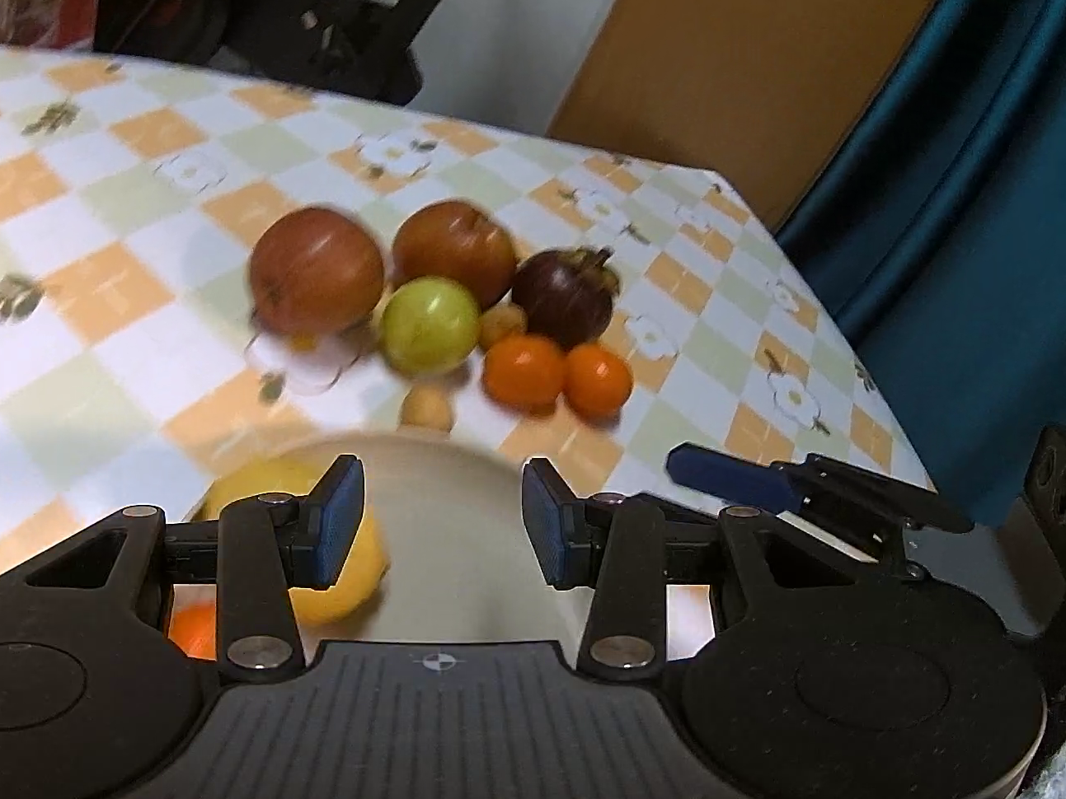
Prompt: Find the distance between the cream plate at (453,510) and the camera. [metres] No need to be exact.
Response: roughly 0.25 metres

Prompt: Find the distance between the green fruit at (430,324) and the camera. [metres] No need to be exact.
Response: roughly 0.28 metres

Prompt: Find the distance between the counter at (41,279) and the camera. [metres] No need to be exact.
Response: roughly 0.26 metres

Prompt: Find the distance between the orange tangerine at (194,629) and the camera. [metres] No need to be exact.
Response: roughly 0.16 metres

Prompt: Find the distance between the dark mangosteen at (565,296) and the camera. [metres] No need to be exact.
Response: roughly 0.32 metres

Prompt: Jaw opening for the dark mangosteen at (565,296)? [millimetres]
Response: roughly 57 millimetres

